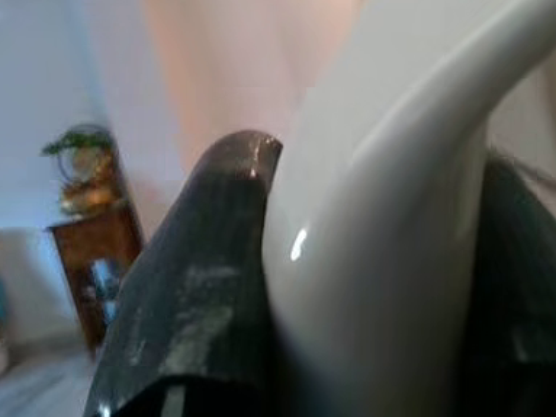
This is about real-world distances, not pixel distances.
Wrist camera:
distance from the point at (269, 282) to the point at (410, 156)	2.1 centimetres
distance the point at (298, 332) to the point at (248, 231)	1.3 centimetres
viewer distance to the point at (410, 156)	6.7 centimetres
